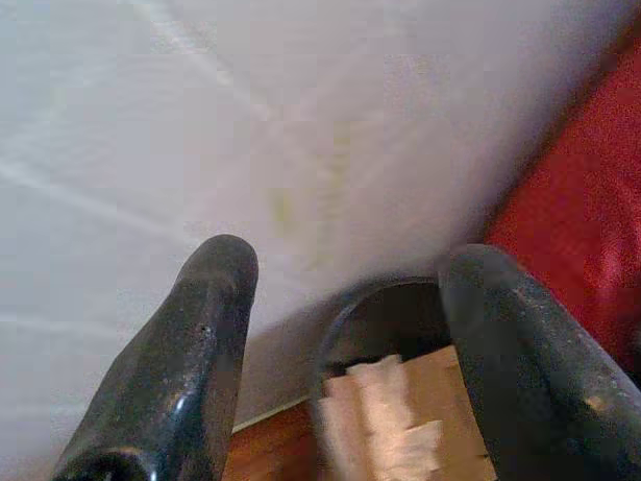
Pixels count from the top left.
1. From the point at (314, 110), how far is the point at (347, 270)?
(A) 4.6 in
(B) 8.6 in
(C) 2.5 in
(B)
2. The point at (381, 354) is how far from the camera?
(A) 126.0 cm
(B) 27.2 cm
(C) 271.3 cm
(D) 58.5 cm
(D)
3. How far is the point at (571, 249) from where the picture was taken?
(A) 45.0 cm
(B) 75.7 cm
(A)
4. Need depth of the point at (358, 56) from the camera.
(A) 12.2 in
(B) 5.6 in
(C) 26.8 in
(A)
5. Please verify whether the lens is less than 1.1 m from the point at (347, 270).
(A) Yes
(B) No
(A)
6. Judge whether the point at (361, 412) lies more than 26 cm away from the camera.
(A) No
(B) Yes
(B)
